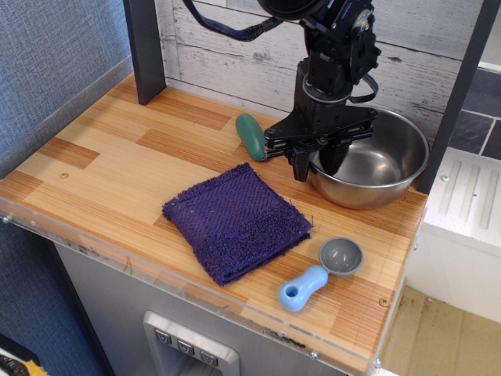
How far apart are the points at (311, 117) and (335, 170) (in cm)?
8.1
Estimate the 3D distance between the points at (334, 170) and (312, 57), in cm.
13.1
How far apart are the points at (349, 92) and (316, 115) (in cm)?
3.3
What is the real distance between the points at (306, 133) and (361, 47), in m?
0.096
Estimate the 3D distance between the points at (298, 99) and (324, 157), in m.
0.074
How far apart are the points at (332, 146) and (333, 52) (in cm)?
10.9
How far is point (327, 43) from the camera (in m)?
0.352
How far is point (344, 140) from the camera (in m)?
0.421
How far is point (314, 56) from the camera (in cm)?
35.4
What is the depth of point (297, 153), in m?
0.416
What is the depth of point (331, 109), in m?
0.385
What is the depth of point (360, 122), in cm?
41.4
